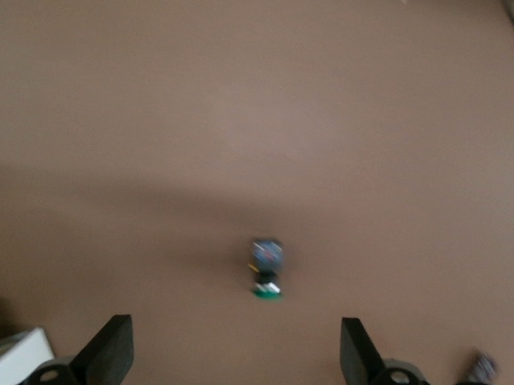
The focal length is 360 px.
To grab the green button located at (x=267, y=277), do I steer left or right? My answer: right.
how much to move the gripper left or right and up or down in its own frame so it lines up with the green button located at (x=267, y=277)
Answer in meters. Go 0.019 m to the right and 0.084 m down.
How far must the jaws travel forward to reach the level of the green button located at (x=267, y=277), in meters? About 0.308 m.
